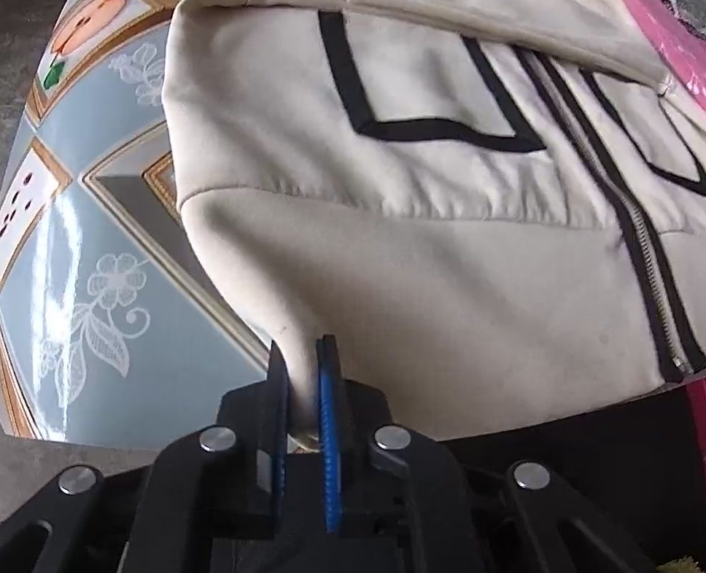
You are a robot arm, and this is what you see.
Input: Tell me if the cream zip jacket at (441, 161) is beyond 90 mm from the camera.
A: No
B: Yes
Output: B
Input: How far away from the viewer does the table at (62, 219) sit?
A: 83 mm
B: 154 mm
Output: B
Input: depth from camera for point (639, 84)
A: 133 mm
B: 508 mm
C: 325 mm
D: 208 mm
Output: C
